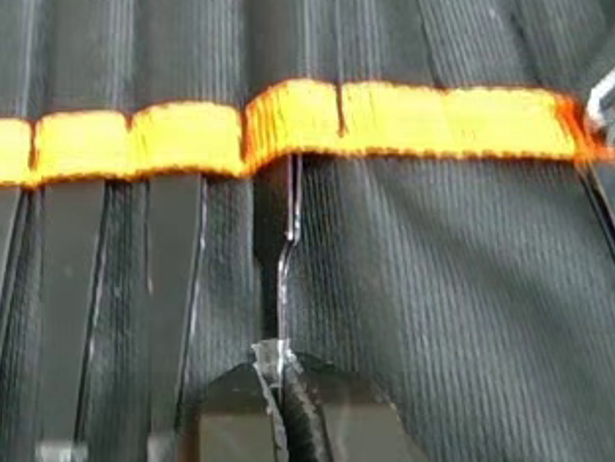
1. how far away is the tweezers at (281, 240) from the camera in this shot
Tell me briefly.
It's about 107 millimetres away.
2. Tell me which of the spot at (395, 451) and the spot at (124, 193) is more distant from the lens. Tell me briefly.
That's the spot at (124, 193).
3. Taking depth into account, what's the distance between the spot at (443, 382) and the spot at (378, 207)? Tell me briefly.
roughly 26 millimetres
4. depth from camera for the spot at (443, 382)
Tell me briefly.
About 101 millimetres from the camera.
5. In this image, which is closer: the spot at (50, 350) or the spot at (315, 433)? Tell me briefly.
The spot at (315, 433), I think.
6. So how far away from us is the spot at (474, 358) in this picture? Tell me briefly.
Close to 103 millimetres.
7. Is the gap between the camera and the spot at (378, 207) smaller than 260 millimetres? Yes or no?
Yes
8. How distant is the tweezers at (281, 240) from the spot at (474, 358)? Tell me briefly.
I'd say 30 millimetres.
